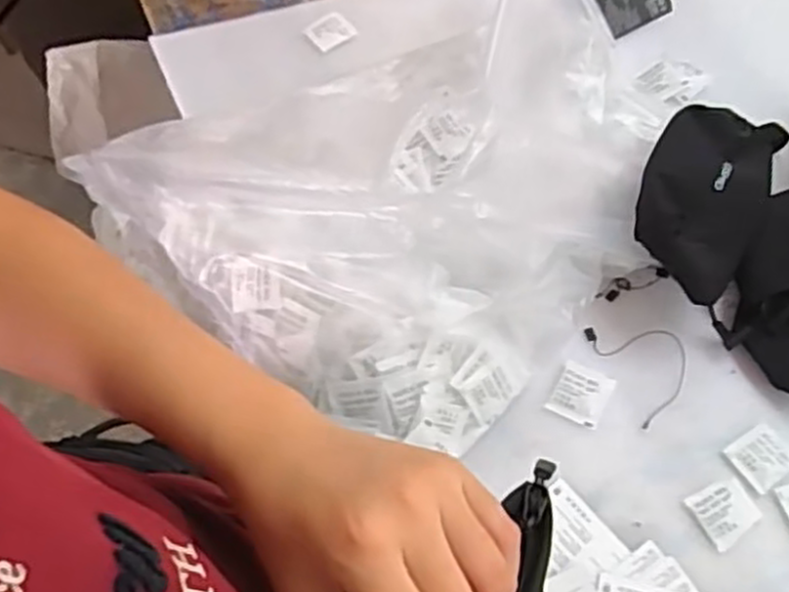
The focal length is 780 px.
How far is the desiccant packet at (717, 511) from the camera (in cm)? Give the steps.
Edge pixels: (689, 495), (728, 550)
True span ≈ 4.7 cm
Span in the image = √((728 − 689)² + (550 − 495)²) = 67 px
Distance from the camera = focal length × true span / span in the image = 780 × 4.7 / 67 = 54.7 cm
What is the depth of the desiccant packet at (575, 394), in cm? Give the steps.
Edge pixels: (554, 382), (606, 407)
True span ≈ 4.3 cm
Span in the image = √((606 − 554)² + (407 − 382)²) = 58 px
Distance from the camera = focal length × true span / span in the image = 780 × 4.3 / 58 = 57.8 cm
